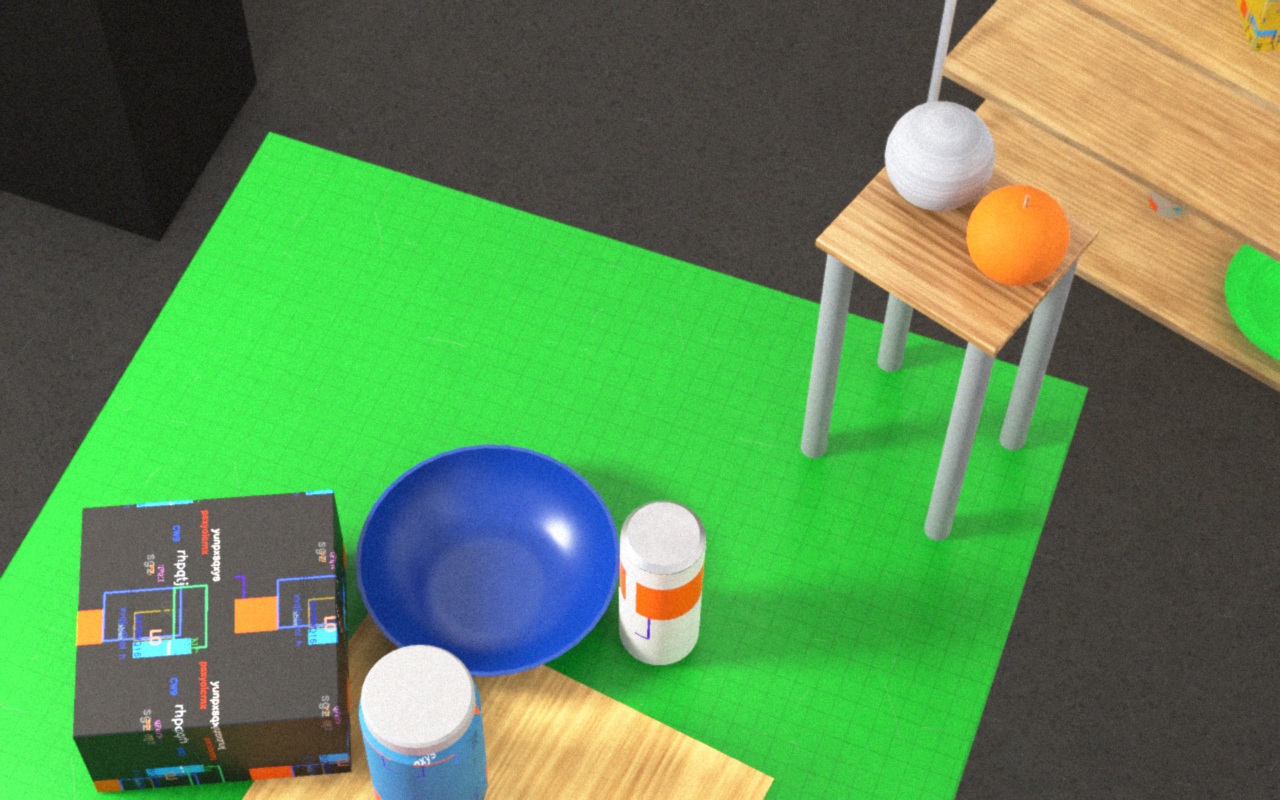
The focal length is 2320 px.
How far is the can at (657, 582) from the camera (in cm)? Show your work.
True size ≈ 5.1 cm
Endpoints: (620, 582), (702, 583)
Apparent size = √((702 - 620)² + (583 - 582)²) = 82 px
Depth = focal length × true size / apparent size = 2320 × 5.1 / 82 = 144.3 cm
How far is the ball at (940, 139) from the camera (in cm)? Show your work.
True size ≈ 6.5 cm
Endpoints: (940, 101), (940, 210)
Apparent size = 210 - 101 = 109 px
Depth = focal length × true size / apparent size = 2320 × 6.5 / 109 = 138.3 cm
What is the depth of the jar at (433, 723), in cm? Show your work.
True size ≈ 7.1 cm
Endpoints: (362, 731), (481, 719)
Apparent size = √((481 - 362)² + (731 - 719)²) = 120 px
Depth = focal length × true size / apparent size = 2320 × 7.1 / 120 = 137.3 cm
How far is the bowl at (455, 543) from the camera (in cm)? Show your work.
True size ≈ 17.2 cm
Endpoints: (370, 511), (608, 603)
Apparent size = √((608 - 370)² + (603 - 511)²) = 255 px
Depth = focal length × true size / apparent size = 2320 × 17.2 / 255 = 156.5 cm
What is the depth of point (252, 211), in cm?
173.5
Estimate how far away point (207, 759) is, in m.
1.45
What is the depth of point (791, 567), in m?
1.58
